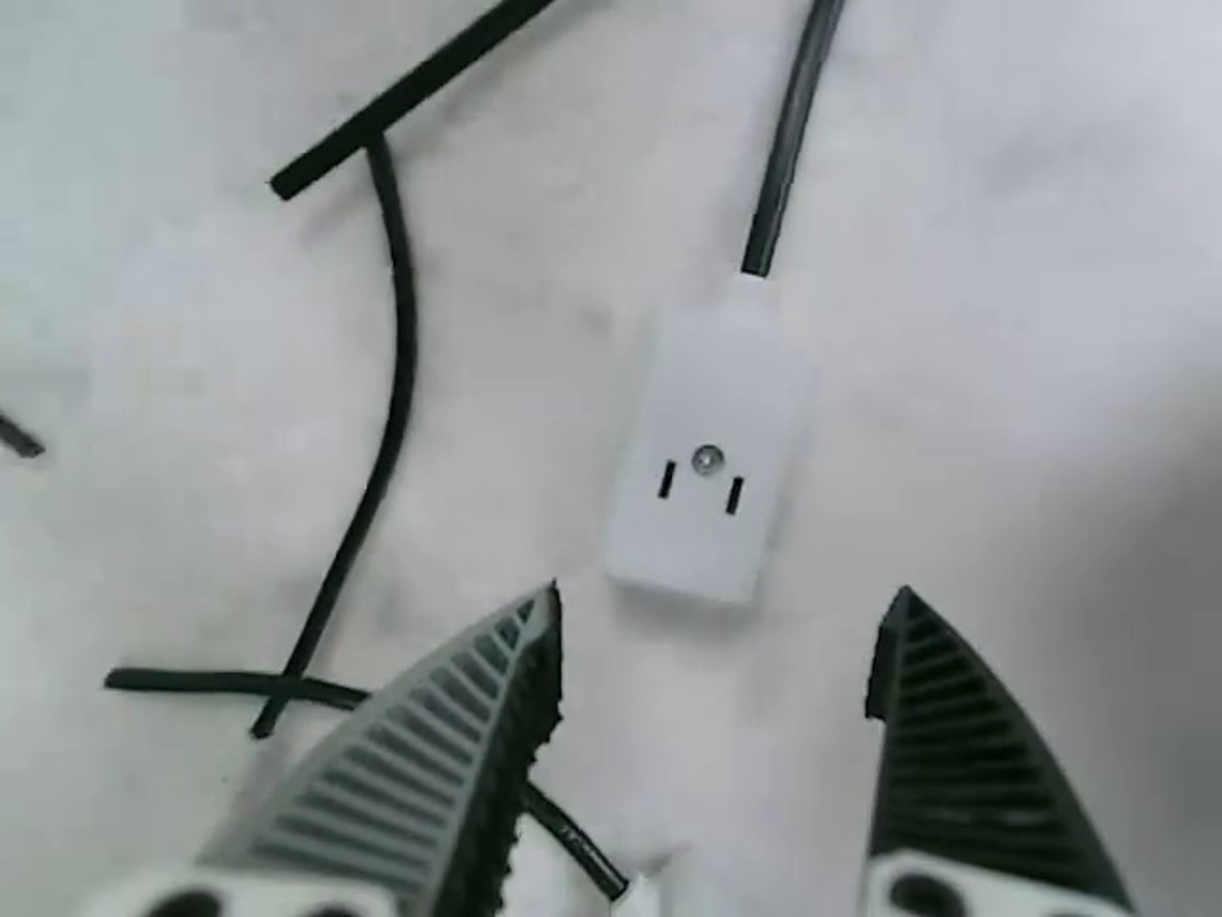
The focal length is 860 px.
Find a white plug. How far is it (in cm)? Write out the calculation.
Location: (728, 386)
Edges: (672, 590), (756, 280)
Size in the image = sqrt((756 - 672)**2 + (590 - 280)**2) = 321 px
Physical size ~ 6.3 cm
Distance from the camera = focal length * physical size / size in the image = 860 * 6.3 / 321 = 16.9 cm
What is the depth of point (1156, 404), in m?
0.157
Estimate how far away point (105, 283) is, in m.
0.171
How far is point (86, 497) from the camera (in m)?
0.182
